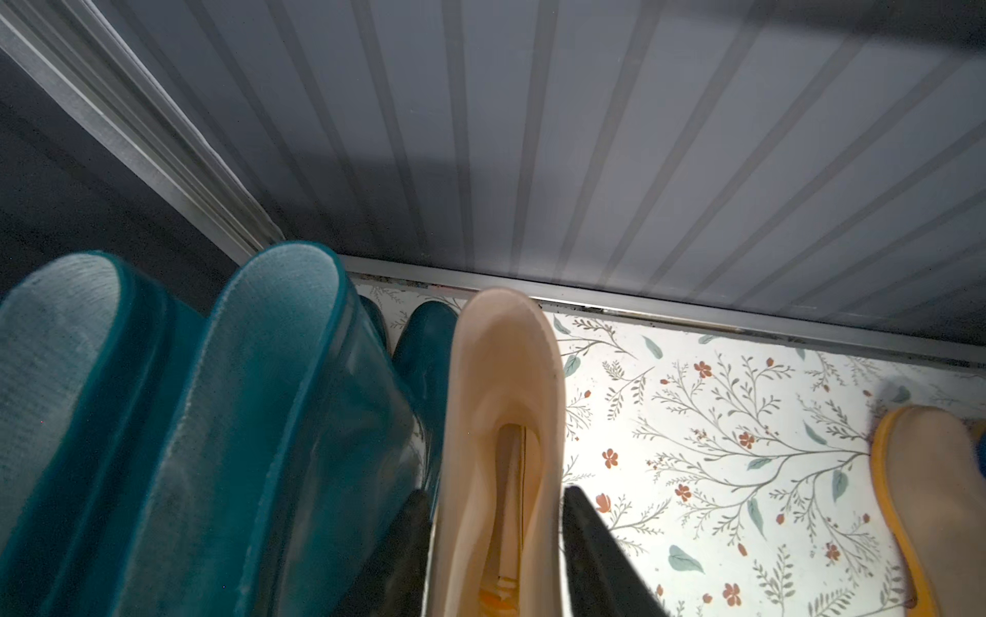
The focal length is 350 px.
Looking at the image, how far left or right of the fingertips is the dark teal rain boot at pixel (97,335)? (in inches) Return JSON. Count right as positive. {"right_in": -4.9}
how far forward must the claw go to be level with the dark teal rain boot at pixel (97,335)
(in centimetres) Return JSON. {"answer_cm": 3.0}
